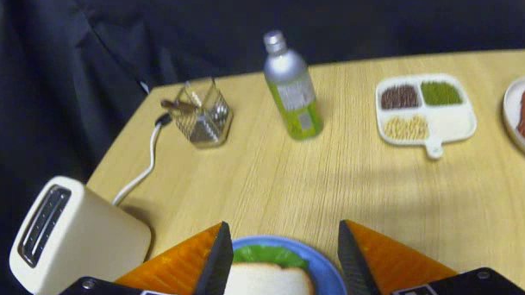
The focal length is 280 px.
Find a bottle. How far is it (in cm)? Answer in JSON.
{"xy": [292, 86], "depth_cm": 38.8}
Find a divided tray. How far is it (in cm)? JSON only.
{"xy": [425, 111], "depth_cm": 42.2}
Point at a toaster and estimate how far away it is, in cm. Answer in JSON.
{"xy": [75, 237], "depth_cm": 24.3}
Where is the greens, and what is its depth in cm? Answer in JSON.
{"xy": [268, 254], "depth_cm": 30.6}
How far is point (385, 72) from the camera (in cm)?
56.4
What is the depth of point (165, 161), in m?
0.534
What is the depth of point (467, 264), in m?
0.230
